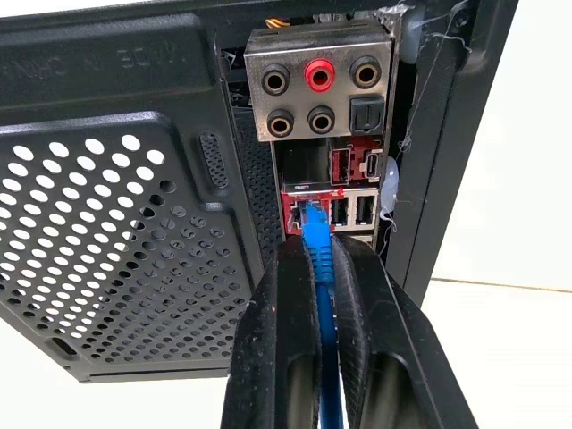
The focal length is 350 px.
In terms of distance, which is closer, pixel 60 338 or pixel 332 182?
pixel 332 182

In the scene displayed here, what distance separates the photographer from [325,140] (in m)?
0.111

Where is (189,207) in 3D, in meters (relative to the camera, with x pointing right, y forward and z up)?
(-0.030, 0.116, 0.002)

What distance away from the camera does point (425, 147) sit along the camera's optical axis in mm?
104

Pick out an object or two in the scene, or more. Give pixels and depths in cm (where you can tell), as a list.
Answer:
- port (299, 214): 12.0 cm
- black computer tower (117, 232): 12.3 cm
- blue ethernet cable (315, 234)

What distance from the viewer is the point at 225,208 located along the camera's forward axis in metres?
0.117

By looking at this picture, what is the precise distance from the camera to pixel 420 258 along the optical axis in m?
0.136

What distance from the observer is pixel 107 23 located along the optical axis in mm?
80

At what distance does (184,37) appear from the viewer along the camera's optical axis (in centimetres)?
8.2

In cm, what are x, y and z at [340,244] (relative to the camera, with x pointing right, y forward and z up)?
(1.5, 9.0, -0.7)

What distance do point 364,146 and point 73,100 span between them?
0.264 feet

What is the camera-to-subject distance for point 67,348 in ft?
0.600

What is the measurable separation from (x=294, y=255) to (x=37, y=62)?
0.077 metres

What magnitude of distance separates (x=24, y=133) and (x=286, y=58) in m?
0.074

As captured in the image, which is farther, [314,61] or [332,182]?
[332,182]

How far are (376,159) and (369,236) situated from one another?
0.033 meters

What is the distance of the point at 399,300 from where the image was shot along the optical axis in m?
0.068
